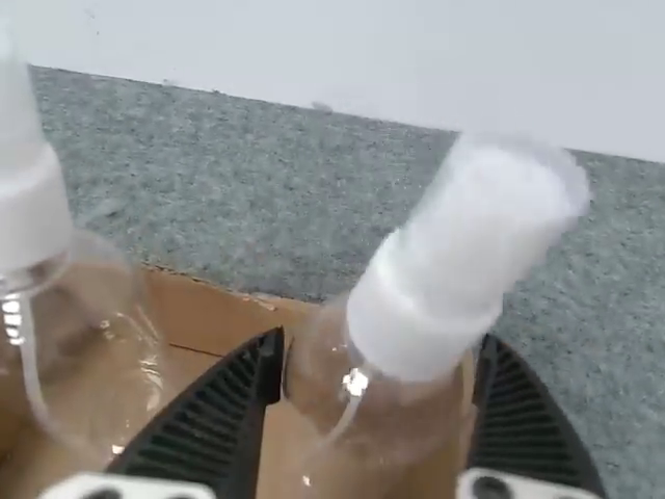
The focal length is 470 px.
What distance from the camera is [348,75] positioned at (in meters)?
0.39

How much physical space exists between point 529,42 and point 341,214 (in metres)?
0.19

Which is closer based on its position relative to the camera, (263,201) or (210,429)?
(210,429)

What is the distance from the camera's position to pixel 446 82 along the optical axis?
1.266ft

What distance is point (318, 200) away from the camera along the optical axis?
356mm

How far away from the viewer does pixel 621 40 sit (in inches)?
13.23

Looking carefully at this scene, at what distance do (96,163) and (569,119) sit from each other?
15.04 inches

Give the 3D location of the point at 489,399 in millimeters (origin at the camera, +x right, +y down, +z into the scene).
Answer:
(31, 31, 97)

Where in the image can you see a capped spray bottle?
(457, 261)

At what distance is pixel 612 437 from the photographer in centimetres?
24.5

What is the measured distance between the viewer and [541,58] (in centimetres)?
35.8

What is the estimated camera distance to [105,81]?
415 mm

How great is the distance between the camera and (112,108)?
396 millimetres

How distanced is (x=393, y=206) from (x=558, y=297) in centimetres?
13.2

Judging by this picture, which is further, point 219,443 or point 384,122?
point 384,122

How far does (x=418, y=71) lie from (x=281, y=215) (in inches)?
6.49

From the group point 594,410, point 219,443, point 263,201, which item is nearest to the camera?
point 219,443

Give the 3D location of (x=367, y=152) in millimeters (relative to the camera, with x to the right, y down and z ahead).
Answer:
(21, -82, 393)
